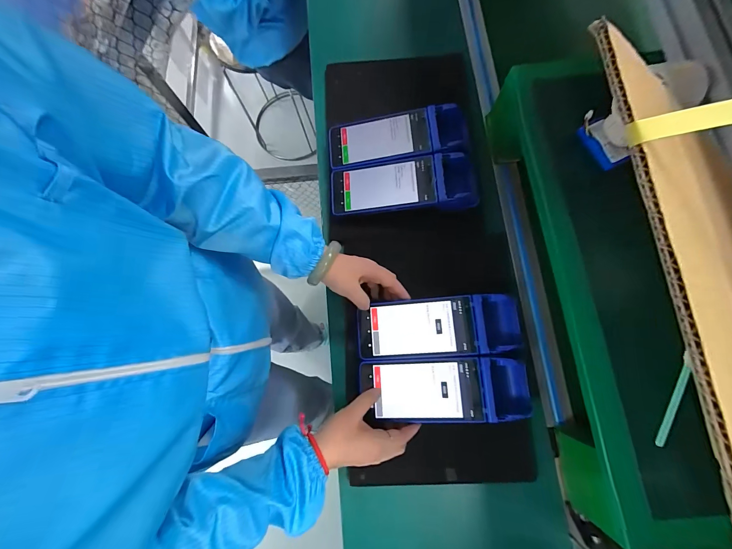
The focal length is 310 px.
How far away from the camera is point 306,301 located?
3.887 feet

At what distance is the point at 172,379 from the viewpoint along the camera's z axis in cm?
22.9

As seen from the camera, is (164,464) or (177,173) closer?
(164,464)

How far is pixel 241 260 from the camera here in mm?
431

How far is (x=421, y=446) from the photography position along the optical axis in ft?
1.432

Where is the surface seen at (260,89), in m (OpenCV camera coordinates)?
(-0.479, -0.837, 1.399)

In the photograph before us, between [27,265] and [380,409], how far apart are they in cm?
37.6

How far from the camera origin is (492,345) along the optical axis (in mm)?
404

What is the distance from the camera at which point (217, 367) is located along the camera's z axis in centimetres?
34.0

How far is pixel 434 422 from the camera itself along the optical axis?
402 mm

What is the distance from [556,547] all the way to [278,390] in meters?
0.476

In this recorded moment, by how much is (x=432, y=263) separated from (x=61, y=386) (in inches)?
17.21

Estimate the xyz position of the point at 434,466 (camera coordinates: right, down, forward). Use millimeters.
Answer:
(94, 264, 425)

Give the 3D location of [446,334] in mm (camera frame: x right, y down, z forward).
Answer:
(111, 83, 423)

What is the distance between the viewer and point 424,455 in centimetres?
43.2

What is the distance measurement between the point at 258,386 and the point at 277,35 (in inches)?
34.64

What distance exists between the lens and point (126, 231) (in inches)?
8.62

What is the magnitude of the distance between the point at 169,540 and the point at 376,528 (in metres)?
0.320

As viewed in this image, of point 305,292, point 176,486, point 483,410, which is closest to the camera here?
point 176,486

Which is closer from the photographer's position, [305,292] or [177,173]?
[177,173]

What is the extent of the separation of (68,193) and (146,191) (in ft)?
0.335

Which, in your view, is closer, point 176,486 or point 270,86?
point 176,486

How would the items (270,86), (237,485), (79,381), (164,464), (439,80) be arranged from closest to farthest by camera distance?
(79,381) < (164,464) < (237,485) < (439,80) < (270,86)
